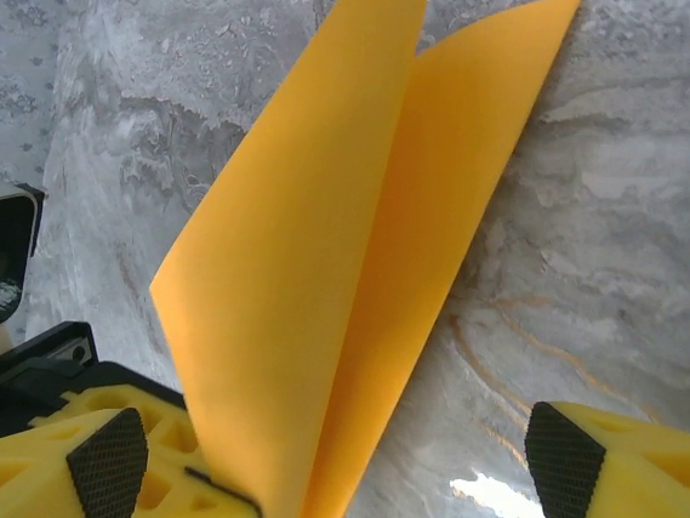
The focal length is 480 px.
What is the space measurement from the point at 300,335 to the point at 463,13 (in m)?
0.111

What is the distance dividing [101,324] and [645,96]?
1.283ft

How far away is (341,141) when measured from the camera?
92 millimetres

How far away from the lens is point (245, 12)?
241 millimetres

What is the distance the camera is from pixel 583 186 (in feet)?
0.385

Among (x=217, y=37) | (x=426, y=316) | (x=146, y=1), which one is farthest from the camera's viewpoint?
(x=146, y=1)

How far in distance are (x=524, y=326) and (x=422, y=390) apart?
4.0cm

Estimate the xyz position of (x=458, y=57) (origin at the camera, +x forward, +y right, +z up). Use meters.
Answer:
(0.132, 0.032, 0.057)

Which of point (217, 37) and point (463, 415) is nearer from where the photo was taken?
point (463, 415)

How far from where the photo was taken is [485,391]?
5.25 inches

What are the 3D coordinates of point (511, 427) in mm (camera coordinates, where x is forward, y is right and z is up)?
(127, 44, -45)

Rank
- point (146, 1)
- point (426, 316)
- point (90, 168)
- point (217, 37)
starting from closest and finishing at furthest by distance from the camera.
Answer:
point (426, 316), point (217, 37), point (146, 1), point (90, 168)

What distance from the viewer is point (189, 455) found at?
0.128 metres

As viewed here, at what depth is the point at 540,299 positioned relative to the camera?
0.123 m

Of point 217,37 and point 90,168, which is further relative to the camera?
point 90,168

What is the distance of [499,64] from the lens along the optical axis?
127 mm

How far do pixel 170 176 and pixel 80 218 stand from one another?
204 mm

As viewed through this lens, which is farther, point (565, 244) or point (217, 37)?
point (217, 37)

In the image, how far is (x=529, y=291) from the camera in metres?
0.126

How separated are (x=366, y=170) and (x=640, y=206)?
0.211 feet

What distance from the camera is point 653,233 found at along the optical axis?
0.106m

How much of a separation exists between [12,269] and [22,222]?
1.5 centimetres

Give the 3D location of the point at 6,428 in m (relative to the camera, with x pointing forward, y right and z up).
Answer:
(0.121, -0.089, -0.045)
